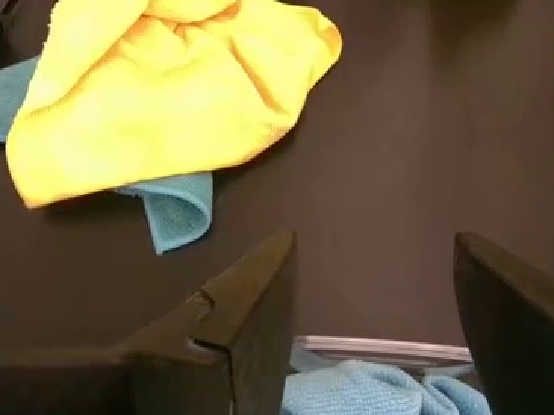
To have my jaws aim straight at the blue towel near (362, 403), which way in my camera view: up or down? Down
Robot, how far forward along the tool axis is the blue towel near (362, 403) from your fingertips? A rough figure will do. 59 millimeters
